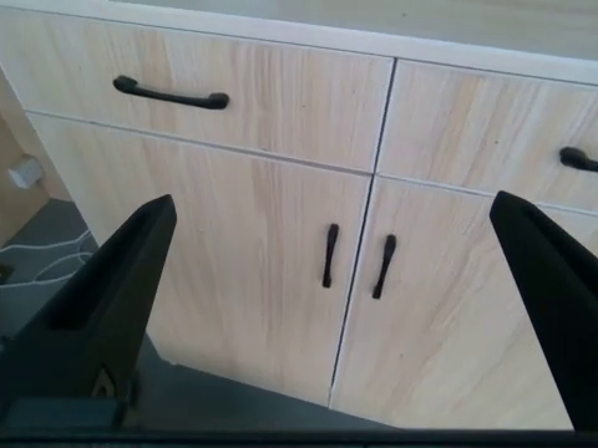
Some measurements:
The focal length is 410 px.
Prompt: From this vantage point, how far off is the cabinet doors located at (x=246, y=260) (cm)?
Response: around 61.6 centimetres

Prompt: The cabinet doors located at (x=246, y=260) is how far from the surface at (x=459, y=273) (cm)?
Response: around 29.9 centimetres

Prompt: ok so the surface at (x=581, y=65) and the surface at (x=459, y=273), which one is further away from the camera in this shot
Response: the surface at (x=459, y=273)

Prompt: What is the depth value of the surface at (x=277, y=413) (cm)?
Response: around 104.0 centimetres

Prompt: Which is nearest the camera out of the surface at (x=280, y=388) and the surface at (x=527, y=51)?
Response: the surface at (x=527, y=51)

